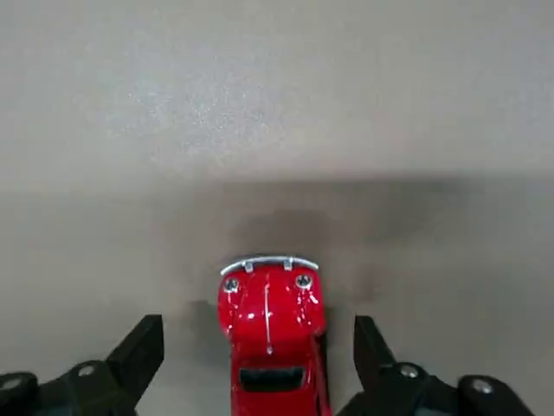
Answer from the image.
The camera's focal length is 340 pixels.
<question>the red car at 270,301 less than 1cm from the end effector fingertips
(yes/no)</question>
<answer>no</answer>
